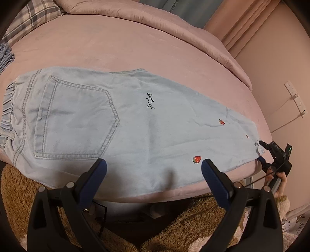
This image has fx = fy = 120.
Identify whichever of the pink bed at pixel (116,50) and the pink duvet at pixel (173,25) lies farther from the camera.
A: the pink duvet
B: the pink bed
A

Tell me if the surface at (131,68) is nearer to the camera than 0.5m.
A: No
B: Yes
B

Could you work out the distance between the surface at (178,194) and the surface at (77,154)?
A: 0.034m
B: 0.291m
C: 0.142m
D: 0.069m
C

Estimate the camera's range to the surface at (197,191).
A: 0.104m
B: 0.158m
B

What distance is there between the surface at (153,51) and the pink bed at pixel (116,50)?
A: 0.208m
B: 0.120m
B

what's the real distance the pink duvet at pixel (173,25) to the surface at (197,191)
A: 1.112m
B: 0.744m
B

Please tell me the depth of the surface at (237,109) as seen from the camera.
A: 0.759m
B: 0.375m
B

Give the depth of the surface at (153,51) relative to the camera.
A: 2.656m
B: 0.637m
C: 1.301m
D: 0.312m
D

